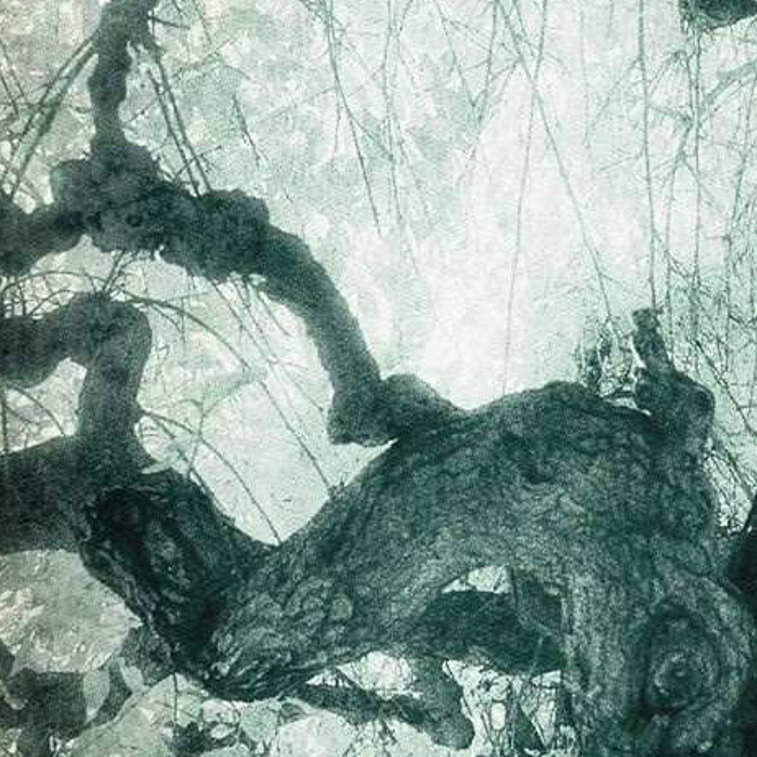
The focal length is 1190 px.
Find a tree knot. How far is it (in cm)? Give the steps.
Position in the image: (692, 680)
Edges: (664, 756), (733, 595)
Apparent size = sqrt((733 - 664)^2 + (756 - 595)^2) = 175 px
Physical size ≈ 20.0 cm
Depth = focal length * physical size / apparent size = 1190 * 20.0 / 175 = 136.0 cm
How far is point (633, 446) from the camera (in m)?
1.498
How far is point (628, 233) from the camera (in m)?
1.553
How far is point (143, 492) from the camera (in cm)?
148.9
